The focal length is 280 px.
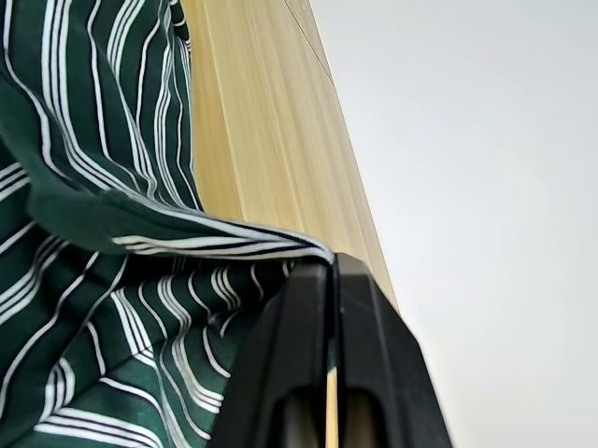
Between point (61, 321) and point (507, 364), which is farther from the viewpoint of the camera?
point (507, 364)

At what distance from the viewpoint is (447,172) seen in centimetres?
66.4

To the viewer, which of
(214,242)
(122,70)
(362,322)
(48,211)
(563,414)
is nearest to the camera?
(362,322)

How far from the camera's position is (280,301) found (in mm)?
67

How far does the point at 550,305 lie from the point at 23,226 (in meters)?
0.765

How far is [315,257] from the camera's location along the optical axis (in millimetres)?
82

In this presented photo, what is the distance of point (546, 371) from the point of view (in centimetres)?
55.6

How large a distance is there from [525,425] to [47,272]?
0.791 metres

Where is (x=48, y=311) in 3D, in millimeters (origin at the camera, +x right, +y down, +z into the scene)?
(-110, 30, 121)

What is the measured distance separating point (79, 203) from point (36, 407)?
83mm

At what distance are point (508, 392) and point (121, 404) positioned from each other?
714 mm

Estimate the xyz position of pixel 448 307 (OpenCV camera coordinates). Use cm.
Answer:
(32.4, 14.8, 64.1)

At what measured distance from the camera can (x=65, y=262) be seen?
0.420ft

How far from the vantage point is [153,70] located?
18.6 cm

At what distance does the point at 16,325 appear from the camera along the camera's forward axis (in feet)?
0.364

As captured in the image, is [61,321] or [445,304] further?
[445,304]

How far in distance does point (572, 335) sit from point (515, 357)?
0.110 meters

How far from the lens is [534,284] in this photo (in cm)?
57.8

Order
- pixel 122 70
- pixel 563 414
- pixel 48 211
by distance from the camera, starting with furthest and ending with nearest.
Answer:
1. pixel 563 414
2. pixel 122 70
3. pixel 48 211

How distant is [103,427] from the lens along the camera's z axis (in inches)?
4.75

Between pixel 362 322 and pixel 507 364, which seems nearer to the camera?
pixel 362 322

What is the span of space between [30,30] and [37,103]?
0.036m

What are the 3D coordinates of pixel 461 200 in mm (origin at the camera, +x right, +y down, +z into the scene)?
(356, -96, 650)
